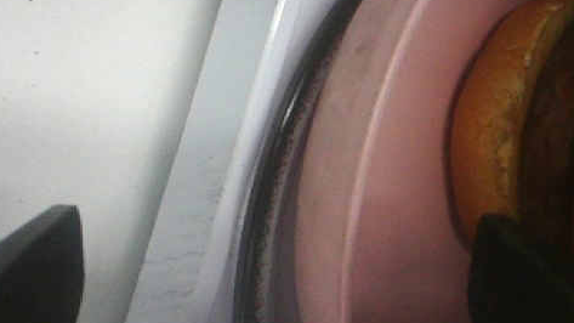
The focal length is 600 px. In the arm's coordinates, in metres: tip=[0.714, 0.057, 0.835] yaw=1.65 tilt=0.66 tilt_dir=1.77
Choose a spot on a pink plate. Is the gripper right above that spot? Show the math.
Pink plate: at (405, 191)
Spot straight below the gripper: (102, 132)
Gap right in the picture ≈ 0.078 m
Gap up in the picture ≈ -0.021 m
Picture right, in the arm's axes = (cos(yaw), sin(yaw)) = (cos(1.65), sin(1.65)) = (-0.079, 0.997)
Picture up, in the arm's axes = (-sin(yaw), cos(yaw)) = (-0.997, -0.079)
Move = gap right · picture right + gap up · picture up = 0.078 · (-0.079, 0.997) + (-0.021) · (-0.997, -0.079) = (0.015, 0.079) m
New position = tip + move = (0.714, 0.057) + (0.015, 0.079) = (0.729, 0.136) m
Length of the move = √(0.015² + 0.079²) = 0.080 m
Lined up (within 0.02 m)? 0.080 ≥ 0.02, so no
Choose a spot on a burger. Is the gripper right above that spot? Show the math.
Burger: at (545, 130)
Spot straight below the gripper: (102, 132)
Gap right in the picture ≈ 0.104 m
Gap up in the picture ≈ 0.003 m
Picture right, in the arm's axes = (cos(yaw), sin(yaw)) = (cos(1.65), sin(1.65)) = (-0.079, 0.997)
Picture up, in the arm's axes = (-sin(yaw), cos(yaw)) = (-0.997, -0.079)
Move = gap right · picture right + gap up · picture up = 0.104 · (-0.079, 0.997) + 0.003 · (-0.997, -0.079) = (-0.011, 0.103) m
New position = tip + move = (0.714, 0.057) + (-0.011, 0.103) = (0.703, 0.160) m
Length of the move = √((-0.011)² + 0.103²) = 0.104 m
Lined up (within 0.02 m)? 0.104 ≥ 0.02, so no
